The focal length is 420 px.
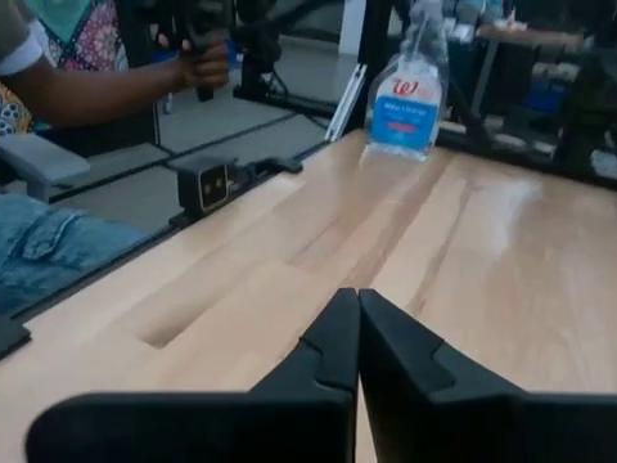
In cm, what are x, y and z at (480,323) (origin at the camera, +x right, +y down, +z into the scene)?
(13.5, 7.2, 32.3)

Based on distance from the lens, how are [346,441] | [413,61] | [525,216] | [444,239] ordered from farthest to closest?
1. [413,61]
2. [525,216]
3. [444,239]
4. [346,441]

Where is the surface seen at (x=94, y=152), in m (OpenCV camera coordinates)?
(-1.301, -0.481, 2.562)

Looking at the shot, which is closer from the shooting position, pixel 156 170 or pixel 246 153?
pixel 156 170

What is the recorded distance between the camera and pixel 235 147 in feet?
9.716

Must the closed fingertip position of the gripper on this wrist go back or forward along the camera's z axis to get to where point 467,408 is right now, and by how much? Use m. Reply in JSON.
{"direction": "back", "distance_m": 0.062}

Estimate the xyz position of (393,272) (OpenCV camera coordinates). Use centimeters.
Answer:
(7.7, 3.6, 37.3)

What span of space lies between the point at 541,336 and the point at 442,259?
0.111m

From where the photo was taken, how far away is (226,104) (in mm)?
3896

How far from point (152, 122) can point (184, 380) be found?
2941mm

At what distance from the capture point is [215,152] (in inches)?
111.73

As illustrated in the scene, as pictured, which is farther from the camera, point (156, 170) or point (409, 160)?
point (156, 170)

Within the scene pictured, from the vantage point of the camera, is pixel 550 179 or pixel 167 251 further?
pixel 550 179

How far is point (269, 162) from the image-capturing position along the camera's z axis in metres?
0.556

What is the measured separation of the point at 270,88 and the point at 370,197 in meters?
0.448

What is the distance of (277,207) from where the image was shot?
45.9 centimetres

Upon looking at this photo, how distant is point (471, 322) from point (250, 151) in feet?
8.860

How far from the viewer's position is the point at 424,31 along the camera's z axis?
582 mm

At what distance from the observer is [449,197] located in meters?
0.531

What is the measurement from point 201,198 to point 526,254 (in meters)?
0.336

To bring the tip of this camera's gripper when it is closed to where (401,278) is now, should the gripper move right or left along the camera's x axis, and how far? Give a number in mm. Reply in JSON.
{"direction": "right", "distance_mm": 69}

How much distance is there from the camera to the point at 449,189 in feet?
1.814

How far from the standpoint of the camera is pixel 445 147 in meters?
0.709

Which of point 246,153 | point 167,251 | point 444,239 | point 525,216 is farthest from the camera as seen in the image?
point 246,153

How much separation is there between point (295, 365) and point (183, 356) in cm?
22.2

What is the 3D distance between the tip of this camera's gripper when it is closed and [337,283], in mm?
242

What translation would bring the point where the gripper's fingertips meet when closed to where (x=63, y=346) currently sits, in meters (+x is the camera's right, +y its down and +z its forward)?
(-0.167, 0.053, 0.155)
